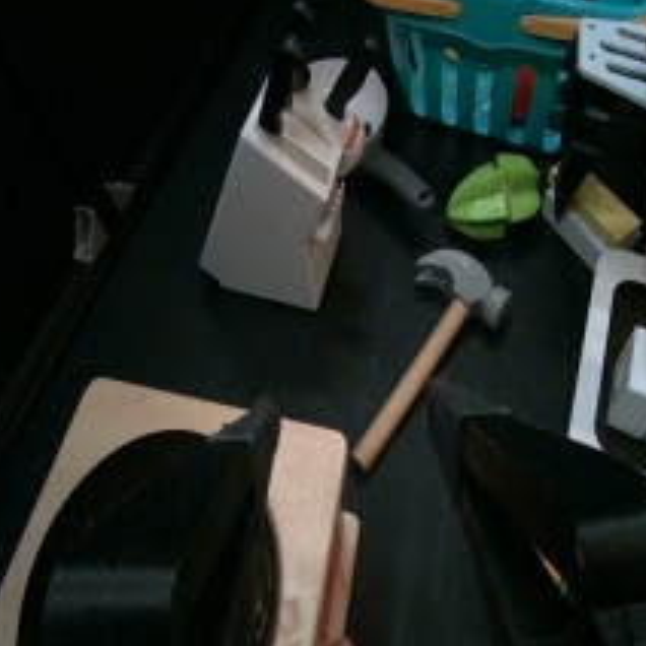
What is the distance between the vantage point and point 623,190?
380mm

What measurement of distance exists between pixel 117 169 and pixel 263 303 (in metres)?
0.15

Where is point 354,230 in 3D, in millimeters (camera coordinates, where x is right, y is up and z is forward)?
(26, 57, 392)

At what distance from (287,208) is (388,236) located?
0.368ft

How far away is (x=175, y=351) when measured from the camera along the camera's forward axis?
355 millimetres

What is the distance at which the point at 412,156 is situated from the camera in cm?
42.1

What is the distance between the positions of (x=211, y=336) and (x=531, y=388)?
229mm

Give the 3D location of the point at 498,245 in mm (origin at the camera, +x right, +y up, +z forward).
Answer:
(138, 46, 371)

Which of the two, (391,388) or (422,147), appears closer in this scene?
(391,388)

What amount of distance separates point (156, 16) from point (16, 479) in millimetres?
295

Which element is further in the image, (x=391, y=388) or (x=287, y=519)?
(x=391, y=388)

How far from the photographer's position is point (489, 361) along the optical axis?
32.9cm

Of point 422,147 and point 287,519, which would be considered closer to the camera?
point 287,519

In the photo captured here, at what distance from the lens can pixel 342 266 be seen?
14.82 inches

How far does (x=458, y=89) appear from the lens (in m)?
0.39

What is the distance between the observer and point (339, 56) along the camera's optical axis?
0.49 m

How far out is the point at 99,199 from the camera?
1.227ft
